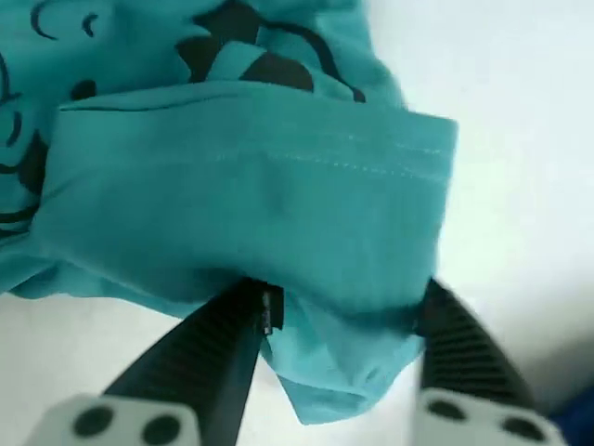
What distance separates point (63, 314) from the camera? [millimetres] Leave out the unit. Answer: 179
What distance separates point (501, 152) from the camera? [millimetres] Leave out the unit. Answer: 170
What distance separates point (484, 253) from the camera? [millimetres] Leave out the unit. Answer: 182
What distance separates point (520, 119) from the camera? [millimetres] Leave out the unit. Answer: 166
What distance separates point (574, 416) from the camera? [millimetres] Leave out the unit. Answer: 188
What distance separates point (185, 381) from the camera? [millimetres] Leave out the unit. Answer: 84
